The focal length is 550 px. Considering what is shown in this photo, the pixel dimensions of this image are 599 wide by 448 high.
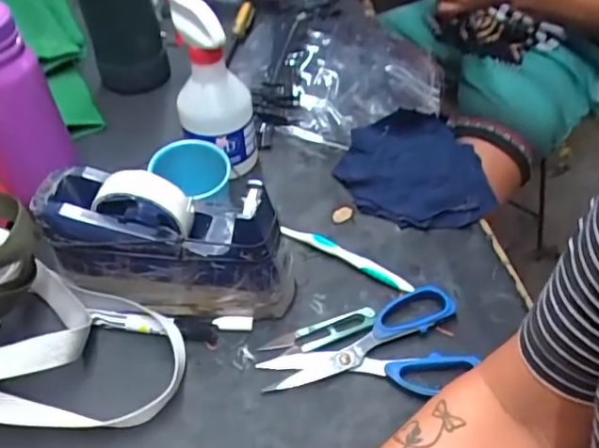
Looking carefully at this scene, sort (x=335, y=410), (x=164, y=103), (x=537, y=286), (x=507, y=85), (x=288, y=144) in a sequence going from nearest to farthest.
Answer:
(x=335, y=410) → (x=288, y=144) → (x=164, y=103) → (x=507, y=85) → (x=537, y=286)

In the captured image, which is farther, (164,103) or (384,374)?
(164,103)

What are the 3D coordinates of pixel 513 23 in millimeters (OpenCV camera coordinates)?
(393, -368, 1009)

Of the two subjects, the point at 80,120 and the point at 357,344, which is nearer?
the point at 357,344

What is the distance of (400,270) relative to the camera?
517mm

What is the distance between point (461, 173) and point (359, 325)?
8.82 inches

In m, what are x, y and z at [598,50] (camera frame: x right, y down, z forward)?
(0.554, -0.322, 1.021)

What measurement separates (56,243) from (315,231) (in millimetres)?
244

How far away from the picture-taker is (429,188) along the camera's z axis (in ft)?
1.933

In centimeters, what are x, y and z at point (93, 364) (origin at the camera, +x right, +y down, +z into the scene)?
(-17.4, 11.9, 46.5)

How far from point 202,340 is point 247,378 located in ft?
0.172

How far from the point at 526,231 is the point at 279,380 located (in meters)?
1.294

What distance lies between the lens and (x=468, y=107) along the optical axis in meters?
1.049

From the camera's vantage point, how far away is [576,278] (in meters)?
0.287

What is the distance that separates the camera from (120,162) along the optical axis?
2.385 ft

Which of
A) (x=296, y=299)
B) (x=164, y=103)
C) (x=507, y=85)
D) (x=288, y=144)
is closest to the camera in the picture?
(x=296, y=299)

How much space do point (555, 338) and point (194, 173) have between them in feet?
1.245

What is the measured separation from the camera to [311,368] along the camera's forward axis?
1.476 ft

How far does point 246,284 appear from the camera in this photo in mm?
460

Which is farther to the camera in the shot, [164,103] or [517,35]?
[517,35]

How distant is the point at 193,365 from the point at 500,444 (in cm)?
24.7

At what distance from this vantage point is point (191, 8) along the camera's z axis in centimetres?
52.7

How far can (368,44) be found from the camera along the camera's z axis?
0.780m
